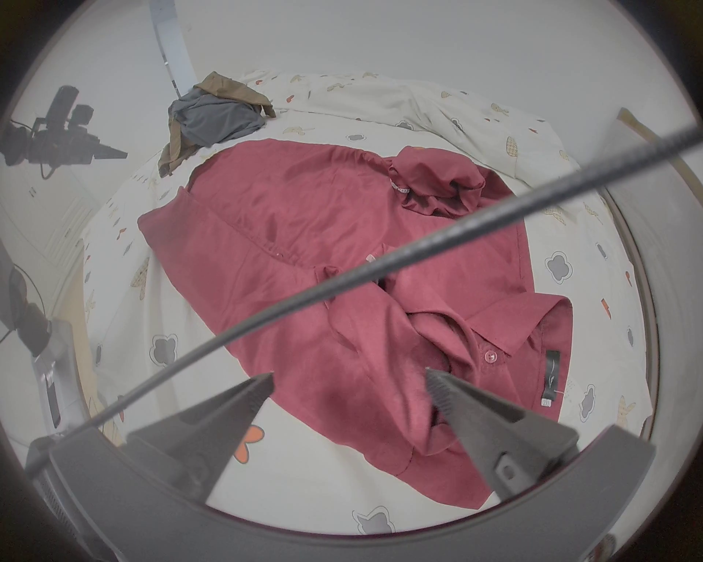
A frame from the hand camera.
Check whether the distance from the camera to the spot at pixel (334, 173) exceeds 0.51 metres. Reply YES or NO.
NO.
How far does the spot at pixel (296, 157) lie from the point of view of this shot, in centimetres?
About 31.2 centimetres.
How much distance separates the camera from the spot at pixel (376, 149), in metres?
About 0.342 metres.
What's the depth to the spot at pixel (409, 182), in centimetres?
About 21.1 centimetres.
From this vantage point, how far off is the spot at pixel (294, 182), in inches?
About 11.2 inches.
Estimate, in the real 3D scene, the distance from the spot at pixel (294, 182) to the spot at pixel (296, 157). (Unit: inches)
About 3.0 inches.
